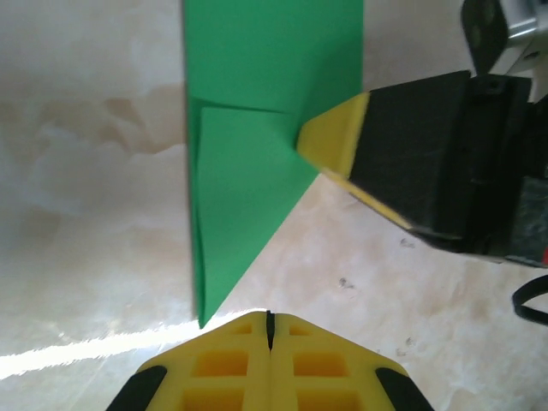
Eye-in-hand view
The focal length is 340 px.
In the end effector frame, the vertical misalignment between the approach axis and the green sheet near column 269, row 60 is 2.6in up.
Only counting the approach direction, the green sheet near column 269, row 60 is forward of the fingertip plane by 3.7in.
